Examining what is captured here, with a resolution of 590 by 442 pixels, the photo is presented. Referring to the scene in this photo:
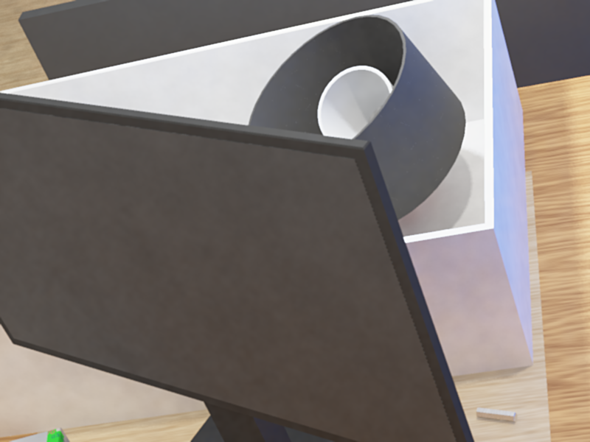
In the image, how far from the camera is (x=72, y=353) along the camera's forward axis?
46.11 inches

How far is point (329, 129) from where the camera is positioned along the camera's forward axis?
4.375ft

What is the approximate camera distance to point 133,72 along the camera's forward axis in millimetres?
1506

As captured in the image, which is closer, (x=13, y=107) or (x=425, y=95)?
(x=13, y=107)

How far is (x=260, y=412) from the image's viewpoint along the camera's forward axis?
3.440 ft

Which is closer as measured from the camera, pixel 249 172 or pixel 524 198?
pixel 249 172

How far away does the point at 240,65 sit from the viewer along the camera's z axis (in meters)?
1.483

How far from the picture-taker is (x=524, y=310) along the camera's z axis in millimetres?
1196

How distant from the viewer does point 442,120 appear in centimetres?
129.1

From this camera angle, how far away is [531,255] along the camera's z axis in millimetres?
1301

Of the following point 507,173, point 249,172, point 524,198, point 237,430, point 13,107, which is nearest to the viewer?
point 249,172

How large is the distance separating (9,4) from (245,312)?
3.638m

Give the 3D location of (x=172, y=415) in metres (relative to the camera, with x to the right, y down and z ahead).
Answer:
(-0.121, 0.192, 1.287)

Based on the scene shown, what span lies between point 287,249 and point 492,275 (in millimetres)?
315

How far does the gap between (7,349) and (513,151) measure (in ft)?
1.783

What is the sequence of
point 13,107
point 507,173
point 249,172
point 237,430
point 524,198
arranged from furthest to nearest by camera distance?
point 524,198 → point 507,173 → point 237,430 → point 13,107 → point 249,172

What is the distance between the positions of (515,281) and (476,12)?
0.370m

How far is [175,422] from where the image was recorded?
127.8cm

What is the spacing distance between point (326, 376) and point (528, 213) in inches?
18.66

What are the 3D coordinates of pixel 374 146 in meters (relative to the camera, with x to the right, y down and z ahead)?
(0.076, -0.072, 1.244)

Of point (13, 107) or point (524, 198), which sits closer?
point (13, 107)

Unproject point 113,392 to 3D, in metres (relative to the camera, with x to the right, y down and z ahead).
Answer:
(-0.178, 0.168, 1.276)

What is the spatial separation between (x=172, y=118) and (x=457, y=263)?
14.50 inches
